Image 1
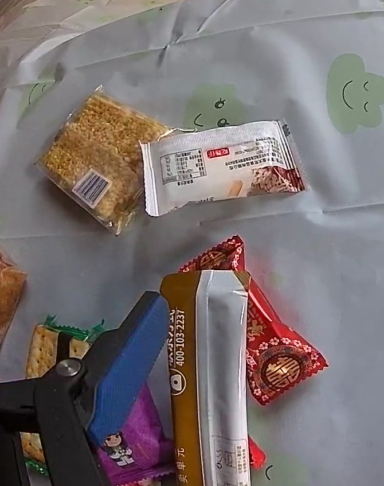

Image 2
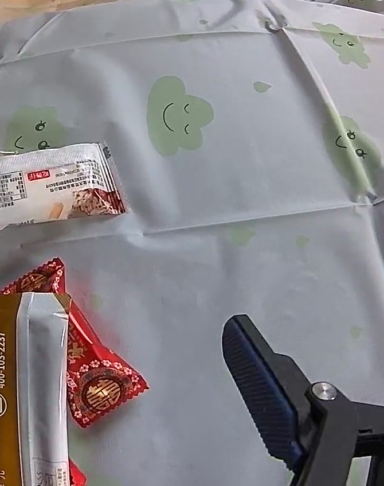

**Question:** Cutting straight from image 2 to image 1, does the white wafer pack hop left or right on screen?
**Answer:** right

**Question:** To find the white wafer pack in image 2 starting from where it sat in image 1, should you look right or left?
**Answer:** left

